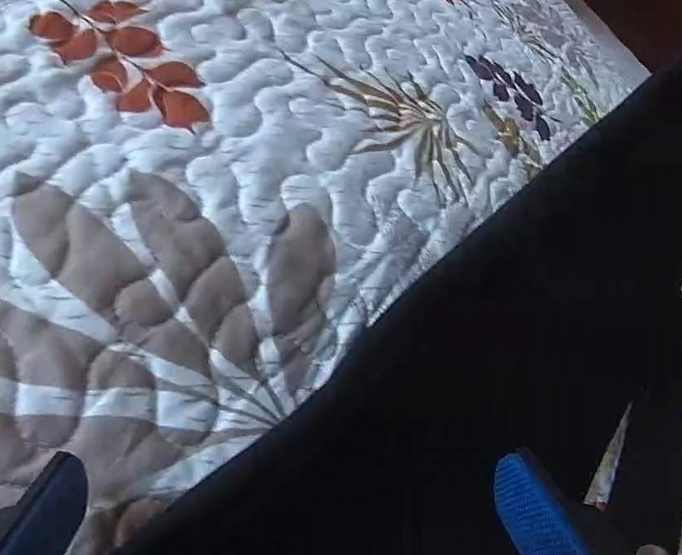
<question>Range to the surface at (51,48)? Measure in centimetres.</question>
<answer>16.8 cm</answer>
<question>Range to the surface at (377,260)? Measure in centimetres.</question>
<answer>19.5 cm</answer>
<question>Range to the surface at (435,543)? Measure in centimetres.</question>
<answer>15.4 cm</answer>
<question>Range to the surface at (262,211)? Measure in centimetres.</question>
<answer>17.8 cm</answer>
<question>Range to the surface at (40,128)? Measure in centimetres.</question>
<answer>15.0 cm</answer>
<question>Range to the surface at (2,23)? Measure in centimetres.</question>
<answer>16.1 cm</answer>
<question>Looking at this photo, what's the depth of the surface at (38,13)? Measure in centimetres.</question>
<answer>17.2 cm</answer>
